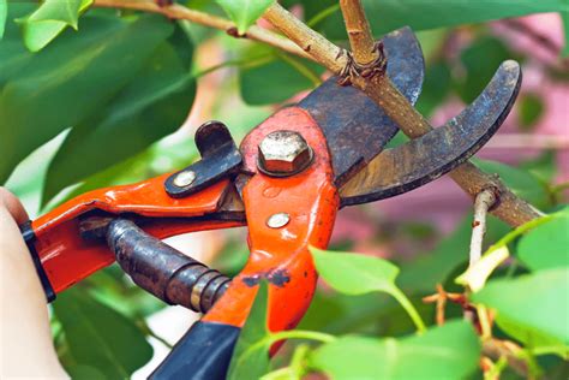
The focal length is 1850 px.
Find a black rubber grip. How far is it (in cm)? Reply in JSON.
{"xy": [36, 260], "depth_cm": 50.6}
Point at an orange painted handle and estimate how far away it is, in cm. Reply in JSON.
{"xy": [287, 238], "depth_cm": 48.0}
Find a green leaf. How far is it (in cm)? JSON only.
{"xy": [126, 122], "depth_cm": 59.4}
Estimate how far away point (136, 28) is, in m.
0.591
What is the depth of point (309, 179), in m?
0.500
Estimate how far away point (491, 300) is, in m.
0.386
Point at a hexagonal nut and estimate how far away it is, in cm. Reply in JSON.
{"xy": [283, 154], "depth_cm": 50.0}
